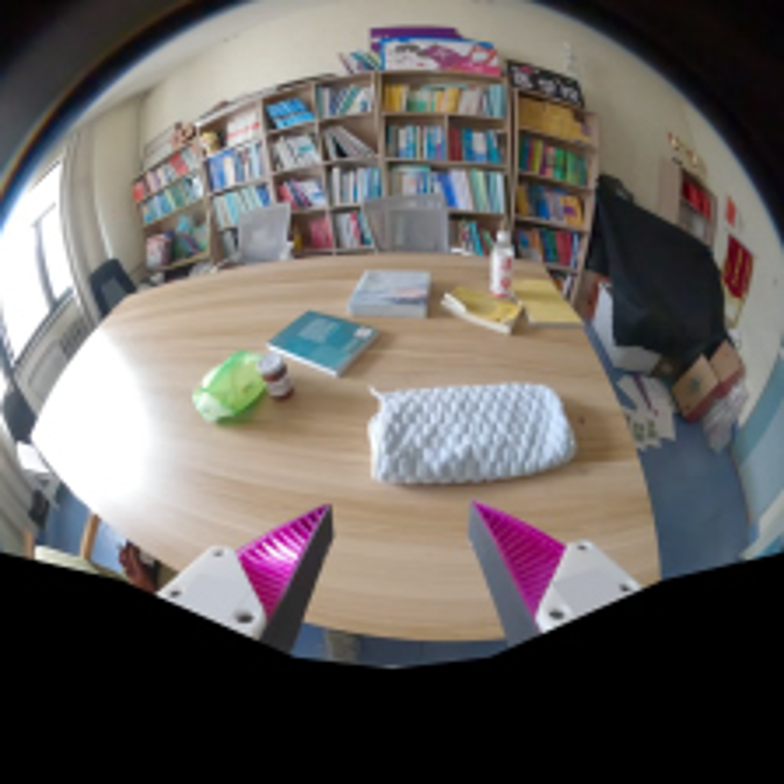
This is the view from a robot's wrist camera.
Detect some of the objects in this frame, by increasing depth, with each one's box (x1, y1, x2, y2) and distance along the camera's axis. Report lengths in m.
- white quilted pouch: [368, 385, 578, 483], 0.507 m
- small brown bottle: [259, 354, 294, 399], 0.573 m
- green plastic bag: [192, 350, 266, 420], 0.595 m
- teal book: [270, 312, 378, 378], 0.721 m
- white plastic bottle: [490, 231, 514, 298], 0.746 m
- yellow book: [441, 287, 522, 332], 0.792 m
- yellow book: [511, 280, 581, 326], 0.823 m
- light blue book: [346, 270, 430, 318], 0.838 m
- gray chair: [360, 192, 452, 252], 1.460 m
- cardboard box: [592, 284, 662, 374], 1.546 m
- wooden bookshelf: [133, 144, 210, 280], 1.732 m
- wooden bookshelf: [378, 70, 514, 245], 1.852 m
- gray chair: [228, 203, 290, 262], 1.866 m

